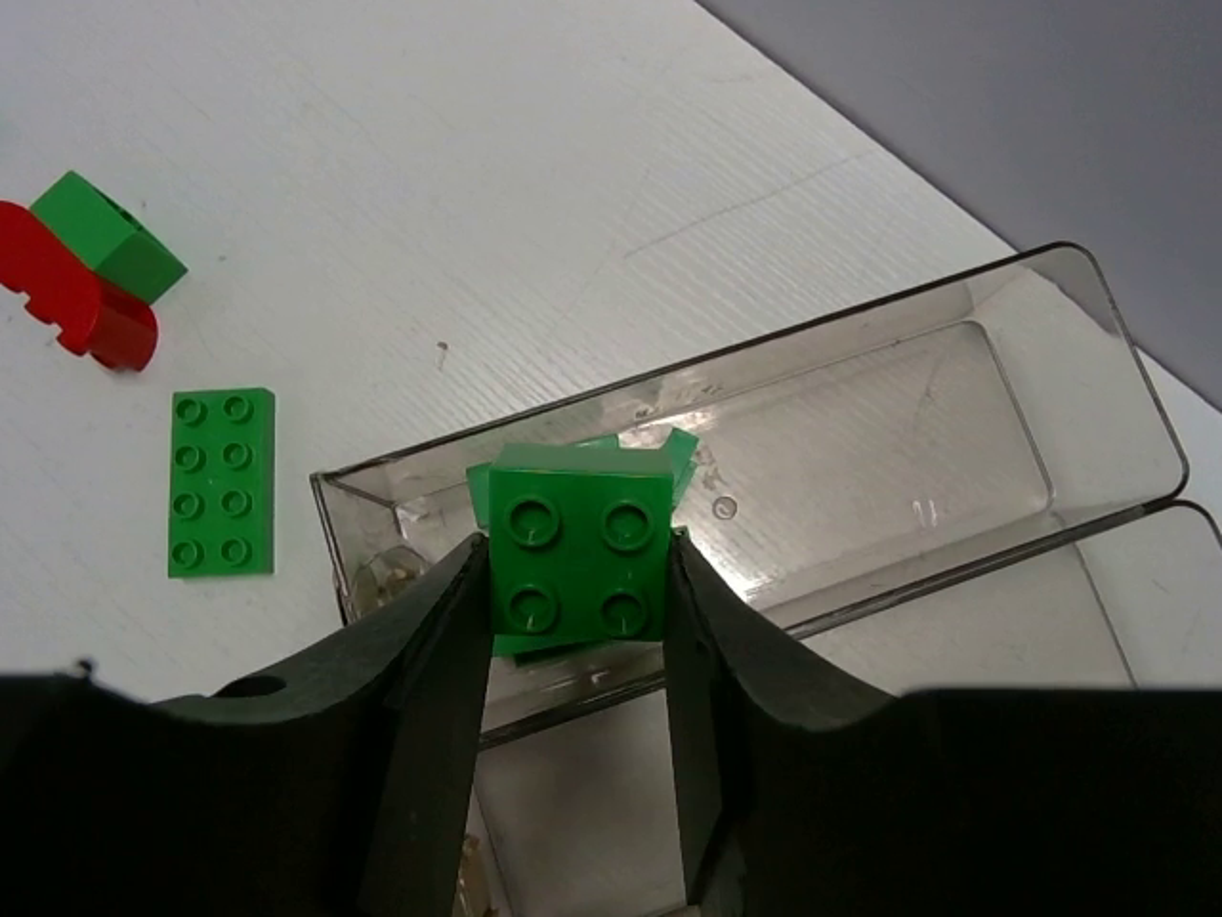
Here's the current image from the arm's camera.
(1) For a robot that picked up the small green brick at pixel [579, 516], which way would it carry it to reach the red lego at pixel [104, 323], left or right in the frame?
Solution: left
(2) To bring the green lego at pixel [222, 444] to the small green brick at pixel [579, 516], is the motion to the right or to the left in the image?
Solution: right
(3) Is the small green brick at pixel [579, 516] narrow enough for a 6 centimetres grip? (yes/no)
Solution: Yes.
